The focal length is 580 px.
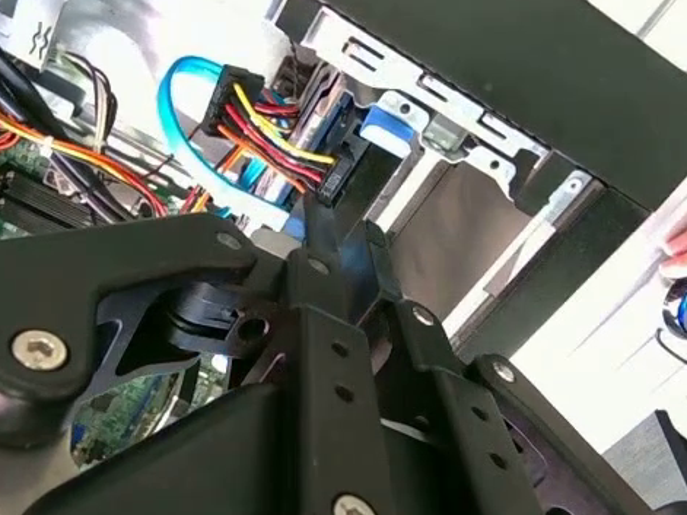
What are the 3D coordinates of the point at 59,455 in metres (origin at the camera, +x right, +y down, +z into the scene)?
(-0.035, 0.024, 0.067)

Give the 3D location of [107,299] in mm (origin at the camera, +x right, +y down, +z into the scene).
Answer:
(-35, 6, 82)

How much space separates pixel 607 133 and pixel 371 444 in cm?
13.9

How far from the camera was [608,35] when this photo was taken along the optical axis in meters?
0.16

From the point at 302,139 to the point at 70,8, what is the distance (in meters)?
0.20

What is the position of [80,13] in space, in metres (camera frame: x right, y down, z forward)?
(-0.147, -0.137, 0.314)

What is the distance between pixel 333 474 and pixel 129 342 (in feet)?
0.15

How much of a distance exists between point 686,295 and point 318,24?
335 mm

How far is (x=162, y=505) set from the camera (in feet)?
0.20

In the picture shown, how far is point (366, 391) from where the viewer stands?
0.09 meters

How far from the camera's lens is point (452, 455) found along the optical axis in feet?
0.28

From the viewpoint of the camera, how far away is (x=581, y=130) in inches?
6.92

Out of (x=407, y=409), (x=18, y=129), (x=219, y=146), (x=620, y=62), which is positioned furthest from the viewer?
(x=219, y=146)

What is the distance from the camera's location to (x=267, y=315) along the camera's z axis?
0.365 ft

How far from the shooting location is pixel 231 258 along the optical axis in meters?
0.10

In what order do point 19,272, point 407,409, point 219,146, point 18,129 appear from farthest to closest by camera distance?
point 219,146, point 18,129, point 407,409, point 19,272

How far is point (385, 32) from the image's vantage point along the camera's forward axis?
0.16 meters

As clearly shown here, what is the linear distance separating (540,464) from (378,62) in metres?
0.12

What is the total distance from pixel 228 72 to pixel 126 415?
33.6 centimetres

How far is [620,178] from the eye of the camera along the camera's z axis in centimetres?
18.3

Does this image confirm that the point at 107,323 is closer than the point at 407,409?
Yes

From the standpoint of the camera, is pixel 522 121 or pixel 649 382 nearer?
pixel 522 121

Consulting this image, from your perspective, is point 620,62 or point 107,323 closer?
point 107,323
